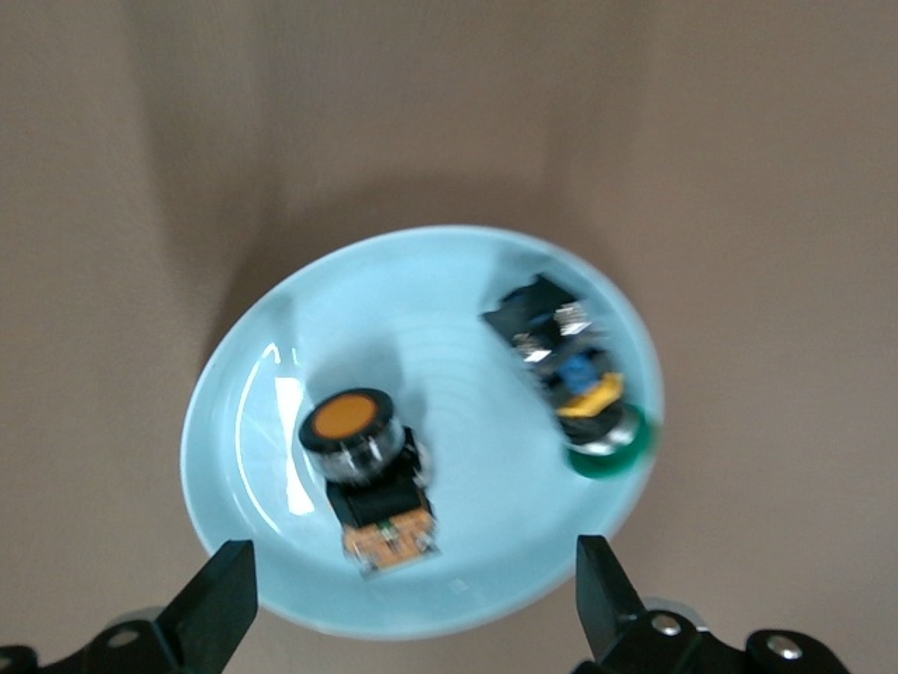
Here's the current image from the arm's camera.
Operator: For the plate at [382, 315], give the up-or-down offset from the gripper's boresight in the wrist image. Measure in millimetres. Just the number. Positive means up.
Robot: +69
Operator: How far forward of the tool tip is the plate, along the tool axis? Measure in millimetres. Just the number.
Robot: 40
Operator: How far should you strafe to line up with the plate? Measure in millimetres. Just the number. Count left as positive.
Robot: +16
